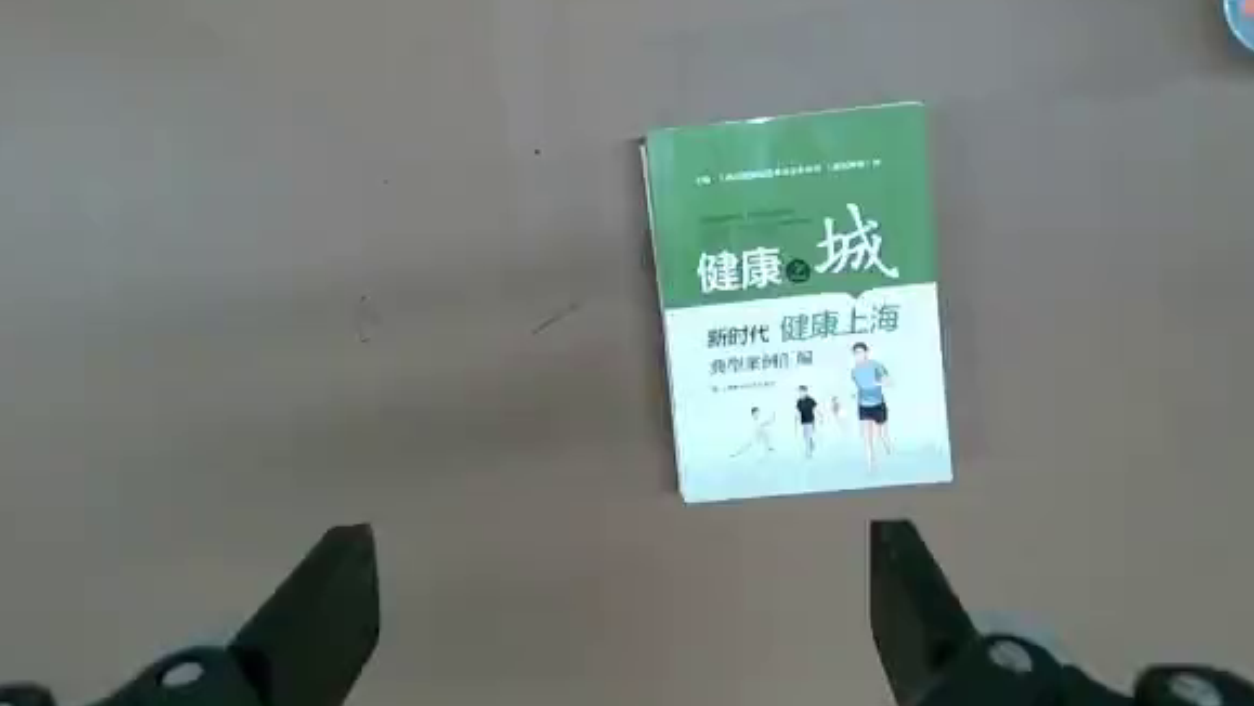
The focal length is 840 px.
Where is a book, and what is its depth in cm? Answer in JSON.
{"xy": [791, 224], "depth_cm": 52.3}
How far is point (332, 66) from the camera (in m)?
0.557
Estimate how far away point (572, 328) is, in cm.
57.0
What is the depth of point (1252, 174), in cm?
56.4
